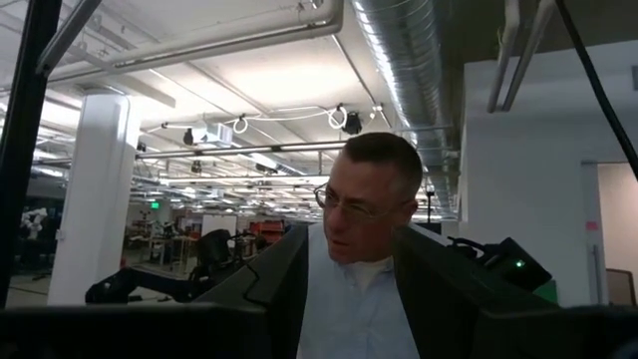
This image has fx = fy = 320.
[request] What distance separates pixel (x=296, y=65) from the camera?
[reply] 3673 millimeters
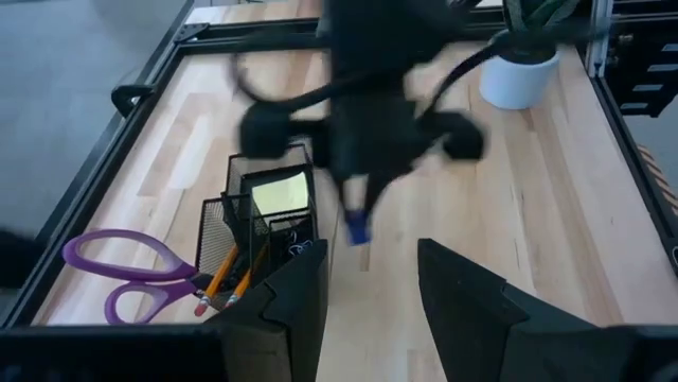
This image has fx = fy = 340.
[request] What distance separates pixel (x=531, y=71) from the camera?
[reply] 449 millimeters
